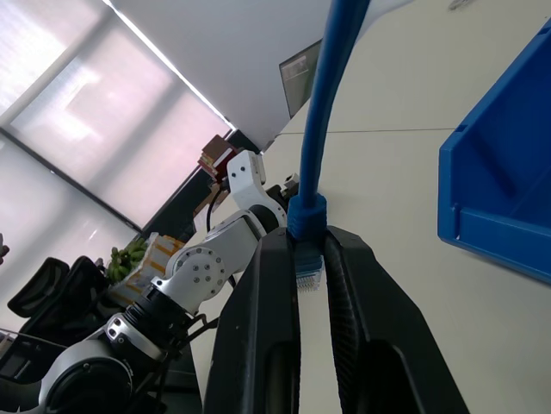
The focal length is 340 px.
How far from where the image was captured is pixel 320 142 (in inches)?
2.90

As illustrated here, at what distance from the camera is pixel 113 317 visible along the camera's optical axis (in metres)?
0.316

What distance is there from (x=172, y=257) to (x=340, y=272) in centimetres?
28.5

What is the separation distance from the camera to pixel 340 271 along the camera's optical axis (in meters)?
0.074

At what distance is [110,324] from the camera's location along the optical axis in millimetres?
309

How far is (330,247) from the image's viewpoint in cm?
8.4

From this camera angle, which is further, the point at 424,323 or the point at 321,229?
the point at 321,229

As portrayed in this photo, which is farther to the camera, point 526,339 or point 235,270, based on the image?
point 235,270

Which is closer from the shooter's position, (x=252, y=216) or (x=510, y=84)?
(x=510, y=84)

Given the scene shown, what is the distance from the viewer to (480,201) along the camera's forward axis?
0.215 m

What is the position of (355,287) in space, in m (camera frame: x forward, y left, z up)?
(0.067, -0.017, -0.016)

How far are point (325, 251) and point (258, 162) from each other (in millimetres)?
333

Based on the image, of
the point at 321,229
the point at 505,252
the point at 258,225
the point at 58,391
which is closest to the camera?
the point at 321,229

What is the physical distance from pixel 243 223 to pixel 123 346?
0.504 ft

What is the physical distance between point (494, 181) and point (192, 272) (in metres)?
0.251

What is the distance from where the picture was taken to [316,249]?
94 mm

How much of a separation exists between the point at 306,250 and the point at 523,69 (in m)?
0.210

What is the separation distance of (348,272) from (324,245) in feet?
0.068

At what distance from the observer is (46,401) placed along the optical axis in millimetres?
251

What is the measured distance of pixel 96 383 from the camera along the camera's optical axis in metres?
0.265

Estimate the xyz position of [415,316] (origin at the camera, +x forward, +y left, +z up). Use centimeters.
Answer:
(6.3, -2.7, -2.0)

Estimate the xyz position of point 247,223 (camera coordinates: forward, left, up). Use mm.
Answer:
(347, 24, -18)

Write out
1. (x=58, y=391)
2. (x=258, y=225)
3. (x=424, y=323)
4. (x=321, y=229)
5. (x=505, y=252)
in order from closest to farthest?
(x=424, y=323) → (x=321, y=229) → (x=505, y=252) → (x=58, y=391) → (x=258, y=225)
